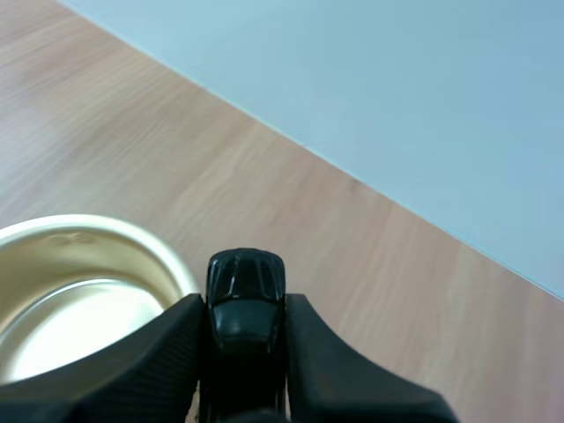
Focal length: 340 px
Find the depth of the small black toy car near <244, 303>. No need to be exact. 0.10 m
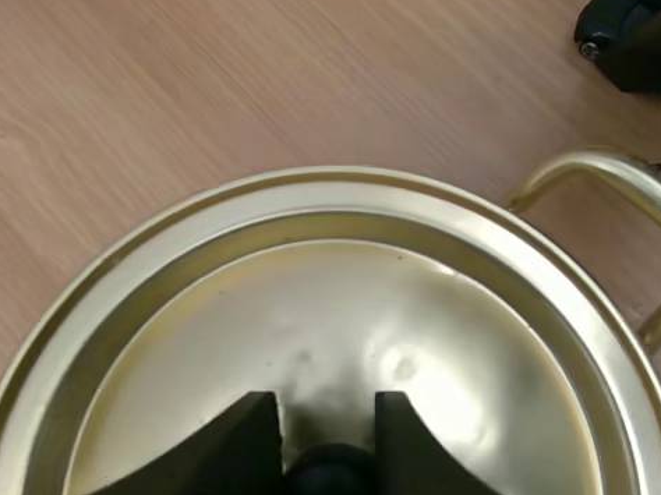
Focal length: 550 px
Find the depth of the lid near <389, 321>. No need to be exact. 0.15 m
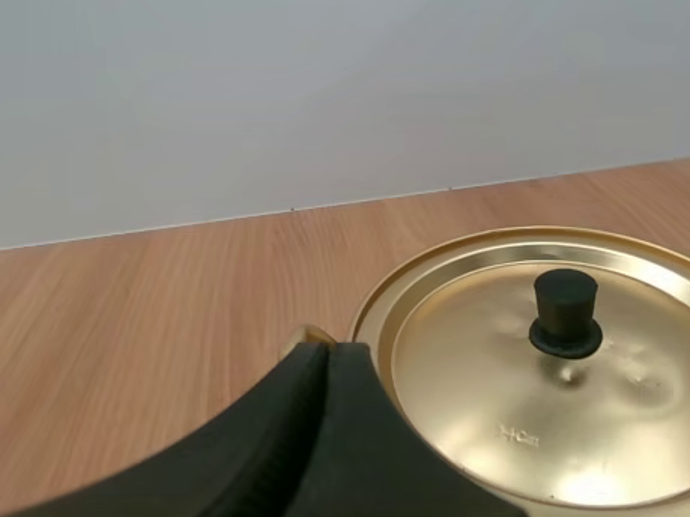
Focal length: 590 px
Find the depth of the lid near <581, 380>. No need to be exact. 0.20 m
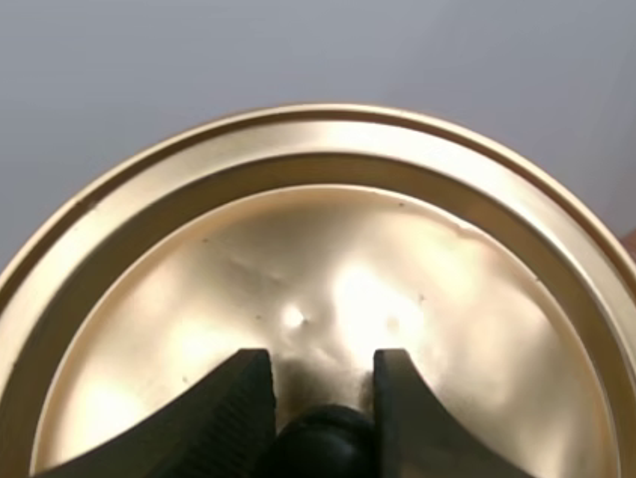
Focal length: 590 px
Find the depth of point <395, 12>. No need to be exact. 0.40 m
